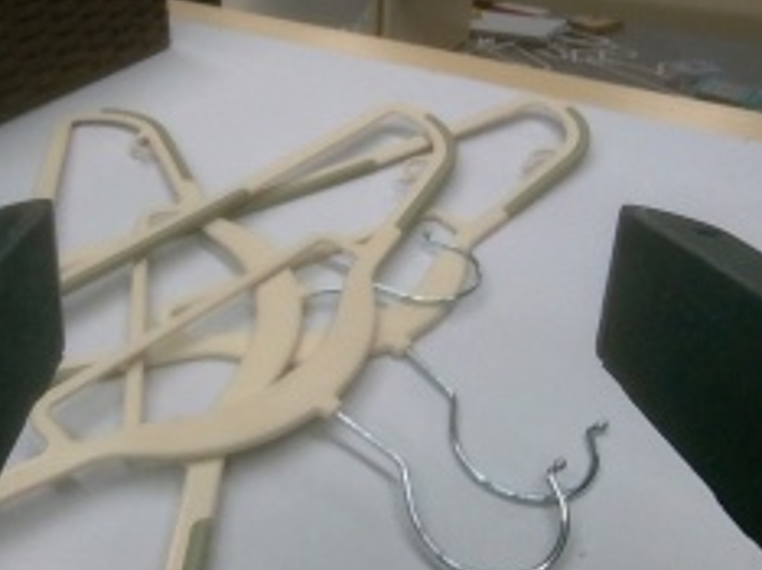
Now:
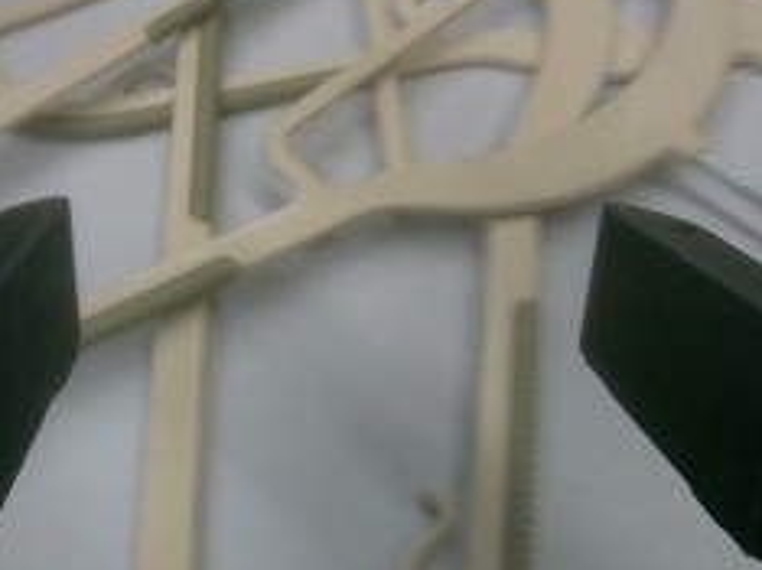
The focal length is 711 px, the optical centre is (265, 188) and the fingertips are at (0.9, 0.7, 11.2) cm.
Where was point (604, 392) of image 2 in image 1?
out of view
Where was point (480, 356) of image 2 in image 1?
[164, 567]
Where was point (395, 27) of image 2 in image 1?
[147, 331]
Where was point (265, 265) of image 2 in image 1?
[15, 501]
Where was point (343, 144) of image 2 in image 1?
[99, 417]
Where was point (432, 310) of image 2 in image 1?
[141, 536]
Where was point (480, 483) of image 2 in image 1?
out of view
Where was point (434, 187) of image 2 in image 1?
[150, 440]
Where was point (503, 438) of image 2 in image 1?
out of view
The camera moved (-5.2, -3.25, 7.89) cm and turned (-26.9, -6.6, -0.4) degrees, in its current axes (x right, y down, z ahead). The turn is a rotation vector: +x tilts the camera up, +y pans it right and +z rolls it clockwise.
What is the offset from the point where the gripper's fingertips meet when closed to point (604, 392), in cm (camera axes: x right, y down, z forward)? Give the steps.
Same point in image 1: out of view, so can't triangulate
Depth by eye ≈ 15.0 cm
Right of the camera = (x - centre x) × depth / focal length = (604 - 265) × 15.0 / 711 = 7.2 cm
Down from the camera = (y - centre y) × depth / focal length = (392 - 188) × 15.0 / 711 = 4.3 cm
From the fingertips = (right, down, depth) - fingertips = (7.2, 4.3, 15.0) - (0.9, 0.7, 11.2) = (6.3, 3.6, 3.8) cm
Between the fingers? no
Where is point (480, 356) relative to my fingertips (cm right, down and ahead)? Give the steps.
Same point in image 1: (164, 567)
Lens distortion: small
Without the rotation = (164, 567) rotated by (26.9, 6.6, 0.4) degrees = (254, 200)
Parallax in x = 254 - 480 = -226 px
Pixels from centre = 254 - 265 = -11 px
Depth = (focal length × move right - pixels from centre × move ahead) / parallax = (711 × (-5.2) - (-11) × 7.89) / (-226) = (-3697.2 - (-86.79)) / (-226) = -3610.41 / (-226) = 16.0 cm
Right of the camera = (x - centre x) × depth / focal length = (480 - 265) × 16.0 / 711 = 4.8 cm
Down from the camera = (y - centre y) × depth / focal length = (356 - 188) × 16.0 / 711 = 3.8 cm
From the fingertips = (right, down, depth) - fingertips = (4.8, 3.8, 16.0) - (0.9, 0.7, 11.2) = (3.9, 3.1, 4.8) cm
Between the fingers? no
